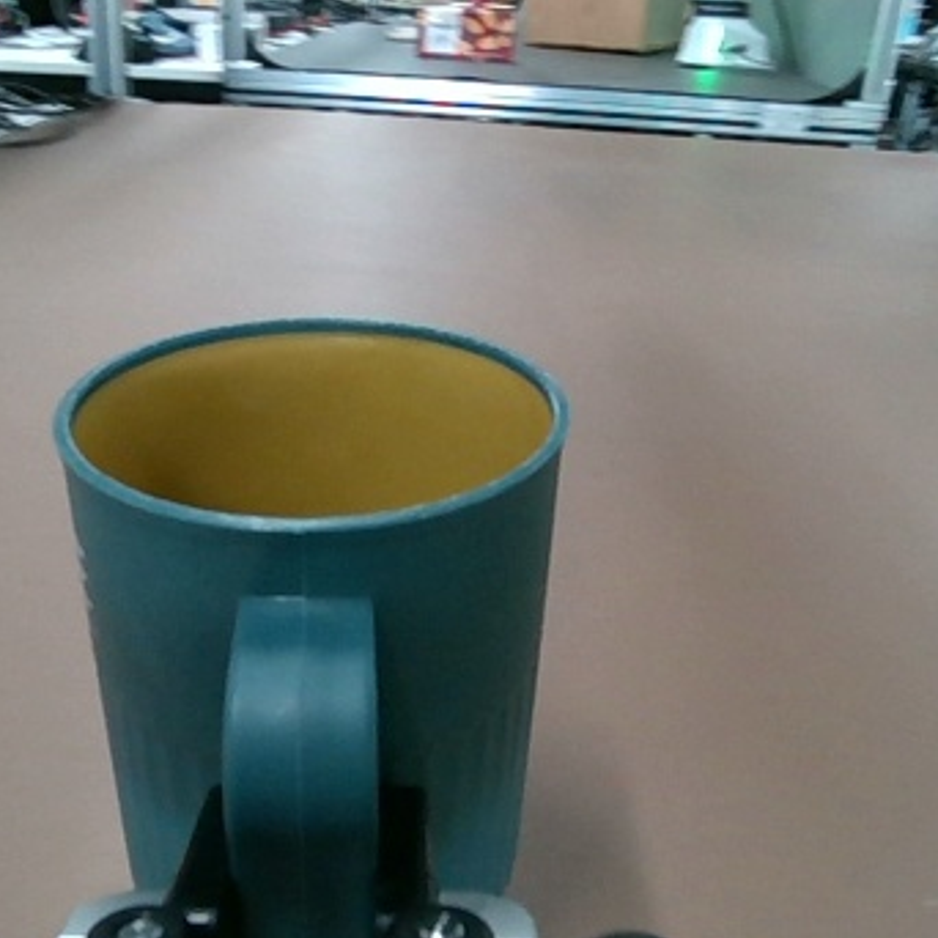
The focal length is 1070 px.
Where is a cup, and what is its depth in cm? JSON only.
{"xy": [259, 530], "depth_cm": 13.9}
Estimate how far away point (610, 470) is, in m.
0.43
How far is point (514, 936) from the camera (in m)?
0.13
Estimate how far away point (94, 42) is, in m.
1.33
